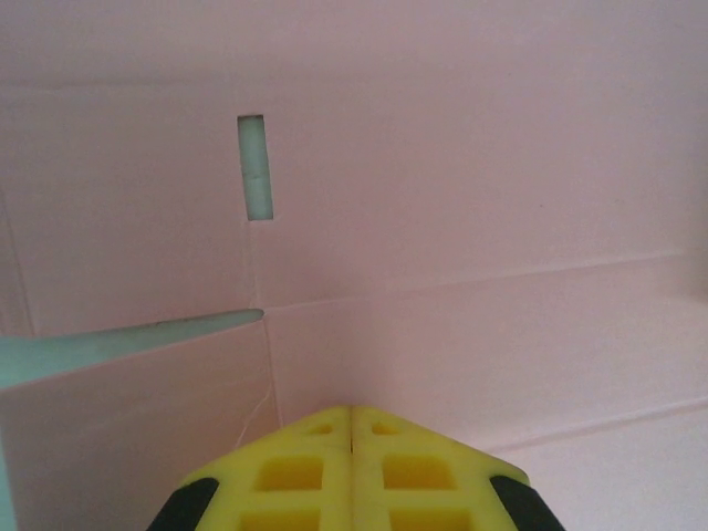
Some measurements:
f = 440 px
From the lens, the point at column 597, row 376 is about 10.8 cm away.
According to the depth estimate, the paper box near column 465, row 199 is 9.5 cm from the camera.
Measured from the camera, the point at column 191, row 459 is 9.1 cm away.
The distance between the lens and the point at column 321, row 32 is 8.5 cm.
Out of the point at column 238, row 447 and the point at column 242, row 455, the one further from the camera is the point at column 238, row 447.
